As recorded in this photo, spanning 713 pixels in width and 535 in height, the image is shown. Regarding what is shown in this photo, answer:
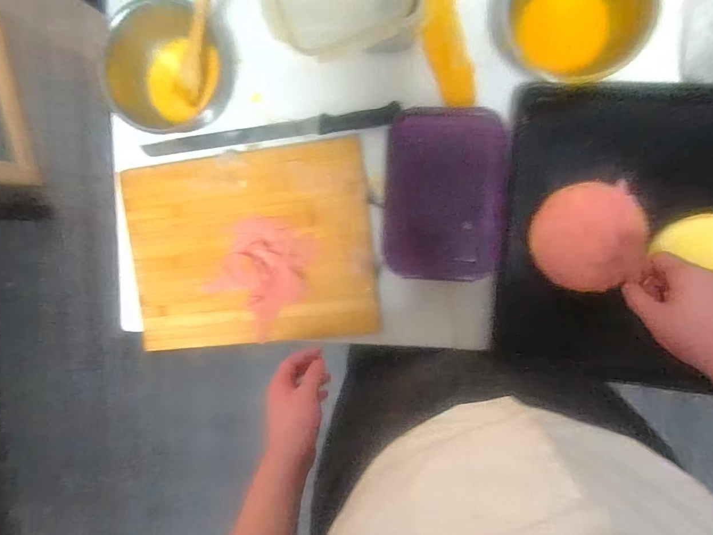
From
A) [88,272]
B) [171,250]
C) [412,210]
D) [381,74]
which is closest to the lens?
[412,210]

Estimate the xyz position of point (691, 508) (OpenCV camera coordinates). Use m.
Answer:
(0.229, 0.165, 0.274)

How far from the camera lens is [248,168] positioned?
623 mm

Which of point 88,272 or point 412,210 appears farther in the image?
point 88,272

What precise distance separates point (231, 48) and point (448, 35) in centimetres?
32.7

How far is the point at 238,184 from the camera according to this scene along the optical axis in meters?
0.628

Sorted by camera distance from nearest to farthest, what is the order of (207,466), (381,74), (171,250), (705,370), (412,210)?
(705,370) < (412,210) < (381,74) < (171,250) < (207,466)

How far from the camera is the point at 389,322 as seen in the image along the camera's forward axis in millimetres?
635

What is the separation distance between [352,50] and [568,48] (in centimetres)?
31.9

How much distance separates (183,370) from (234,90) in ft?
4.983

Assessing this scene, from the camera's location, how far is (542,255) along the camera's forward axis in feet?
1.859

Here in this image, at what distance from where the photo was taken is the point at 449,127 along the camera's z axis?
0.489 metres

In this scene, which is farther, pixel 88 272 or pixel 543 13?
pixel 88 272

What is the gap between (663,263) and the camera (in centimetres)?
44.0

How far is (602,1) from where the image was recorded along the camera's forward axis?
1.740ft

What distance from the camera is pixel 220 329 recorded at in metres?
0.660

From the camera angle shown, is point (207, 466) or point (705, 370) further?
point (207, 466)

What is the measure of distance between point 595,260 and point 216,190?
22.29 inches

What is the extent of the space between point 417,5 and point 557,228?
0.344m

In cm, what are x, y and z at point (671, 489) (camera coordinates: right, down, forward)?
(22.4, 15.8, 28.6)

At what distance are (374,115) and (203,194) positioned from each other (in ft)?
0.968

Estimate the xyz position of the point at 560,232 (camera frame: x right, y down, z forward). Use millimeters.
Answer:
(282, -49, 556)

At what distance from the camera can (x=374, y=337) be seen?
648 mm
